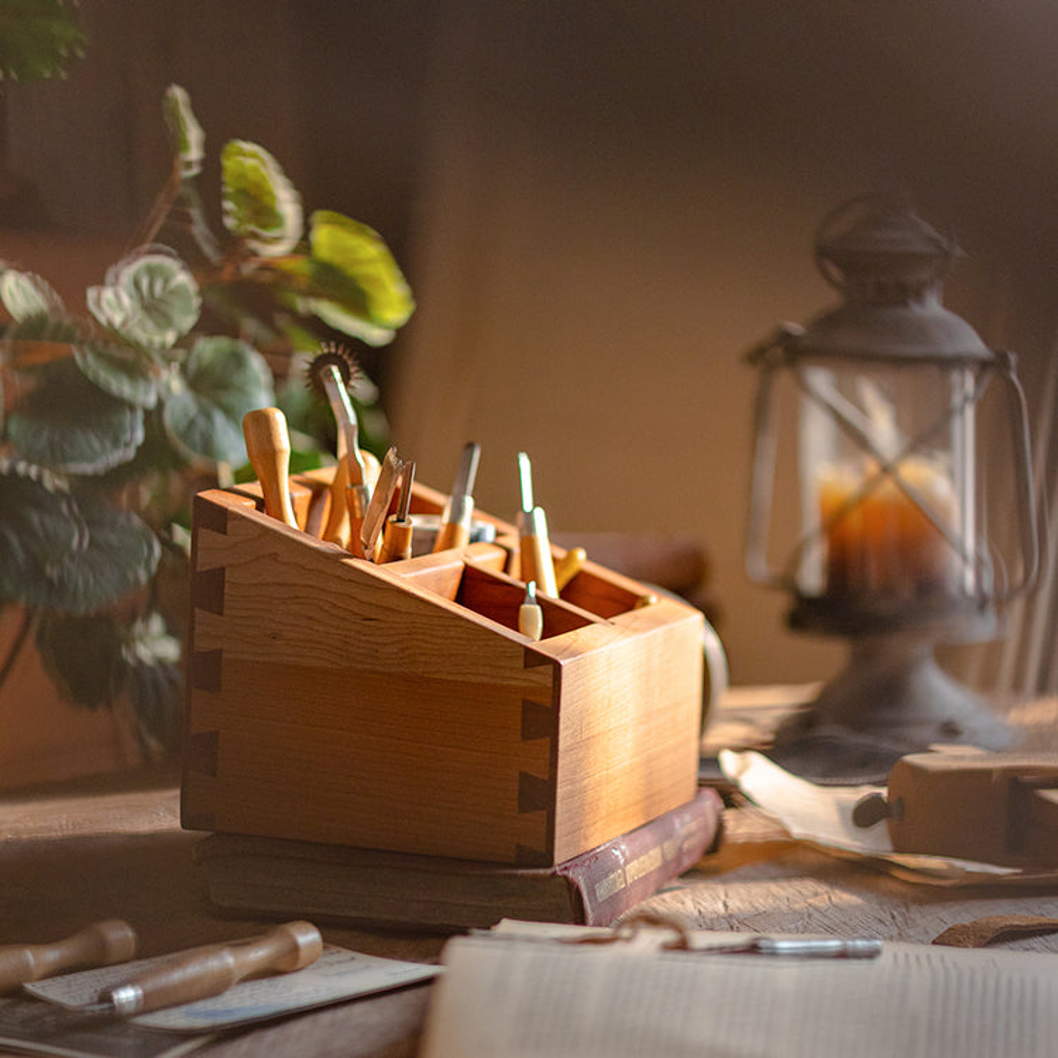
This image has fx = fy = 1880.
Quick check: how far is the surface at [329, 876] from the red book at [454, 878]?

About 4.9 cm.

Quick check: how far is the carving chisel at [208, 972] from the oil lantern at [890, 493]?

About 48.2 cm.

Quick check: how far is the lantern base at [885, 713] from the wooden desktop organizer at [423, 693]?

About 33.8 cm.

